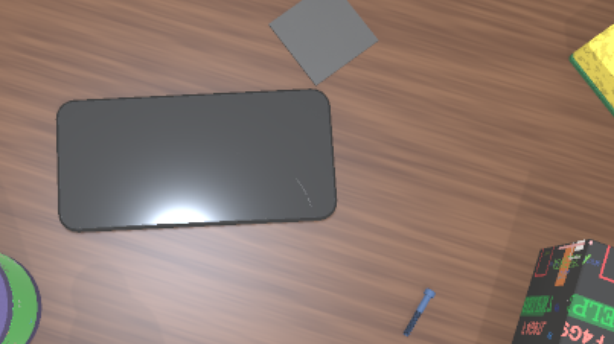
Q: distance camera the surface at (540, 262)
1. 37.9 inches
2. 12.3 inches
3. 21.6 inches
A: 3
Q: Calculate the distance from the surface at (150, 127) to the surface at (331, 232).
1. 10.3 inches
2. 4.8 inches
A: 2
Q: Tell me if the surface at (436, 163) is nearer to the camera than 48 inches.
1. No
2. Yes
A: 2
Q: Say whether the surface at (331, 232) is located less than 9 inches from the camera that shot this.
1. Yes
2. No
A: 2
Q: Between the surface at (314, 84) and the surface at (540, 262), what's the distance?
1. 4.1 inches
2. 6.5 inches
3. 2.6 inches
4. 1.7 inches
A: 2
